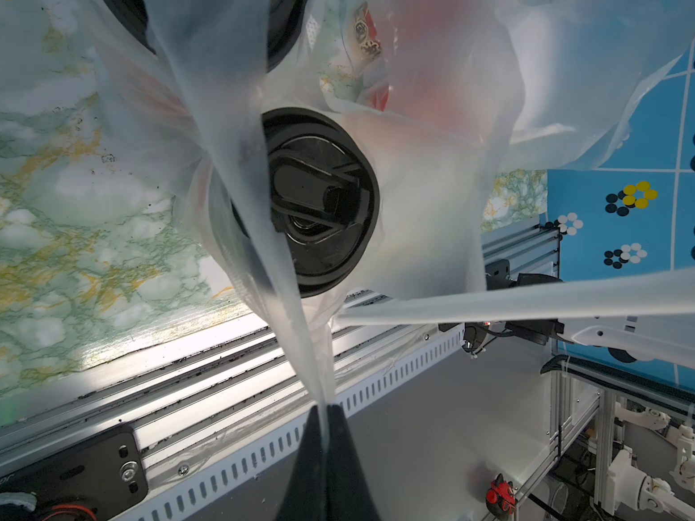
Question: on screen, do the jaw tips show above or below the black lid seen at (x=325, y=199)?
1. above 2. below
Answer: 2

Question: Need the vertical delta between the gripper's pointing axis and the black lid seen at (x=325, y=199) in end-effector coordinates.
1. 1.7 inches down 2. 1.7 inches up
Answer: 2

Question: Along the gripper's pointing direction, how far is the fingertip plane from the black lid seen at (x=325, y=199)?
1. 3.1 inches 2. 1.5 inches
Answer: 1

